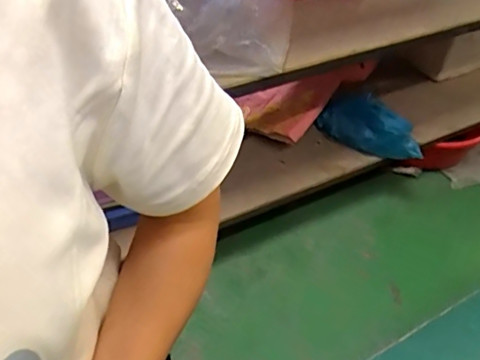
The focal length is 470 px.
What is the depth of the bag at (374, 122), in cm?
129.6
